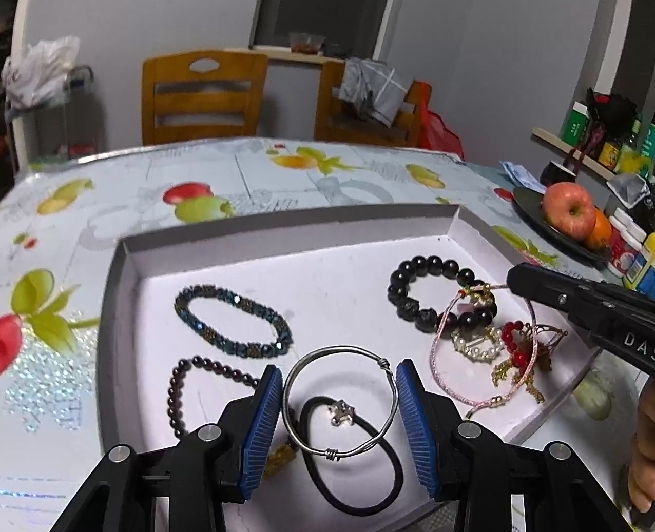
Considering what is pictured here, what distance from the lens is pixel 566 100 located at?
708mm

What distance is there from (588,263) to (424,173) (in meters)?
0.30

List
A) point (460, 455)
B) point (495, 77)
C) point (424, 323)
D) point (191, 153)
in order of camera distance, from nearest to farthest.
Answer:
point (460, 455) → point (424, 323) → point (191, 153) → point (495, 77)

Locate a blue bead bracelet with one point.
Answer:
[233,322]

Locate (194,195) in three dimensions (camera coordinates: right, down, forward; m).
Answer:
(-0.133, -0.072, 0.292)

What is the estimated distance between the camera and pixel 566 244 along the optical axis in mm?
360

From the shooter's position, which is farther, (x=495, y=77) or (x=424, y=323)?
(x=495, y=77)

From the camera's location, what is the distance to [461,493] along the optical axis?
5.7 cm

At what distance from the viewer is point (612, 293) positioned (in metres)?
0.14

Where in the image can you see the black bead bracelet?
[423, 268]

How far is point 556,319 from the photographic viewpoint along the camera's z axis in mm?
203

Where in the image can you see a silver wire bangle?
(300, 437)

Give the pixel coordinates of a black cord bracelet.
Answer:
[387, 494]

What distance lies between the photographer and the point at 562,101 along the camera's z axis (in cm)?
72.2

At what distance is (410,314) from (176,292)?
5.97 inches

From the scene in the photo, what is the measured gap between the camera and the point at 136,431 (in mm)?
108

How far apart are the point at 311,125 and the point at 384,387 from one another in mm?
1202

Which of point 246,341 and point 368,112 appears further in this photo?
point 368,112

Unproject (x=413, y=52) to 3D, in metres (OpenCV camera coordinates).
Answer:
(0.350, -0.918, 1.085)

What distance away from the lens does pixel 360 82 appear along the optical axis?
36.85 inches

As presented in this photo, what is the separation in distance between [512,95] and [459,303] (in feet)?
3.70

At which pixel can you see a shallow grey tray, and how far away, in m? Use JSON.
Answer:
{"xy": [290, 222], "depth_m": 0.221}

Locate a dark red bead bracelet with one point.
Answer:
(182, 391)
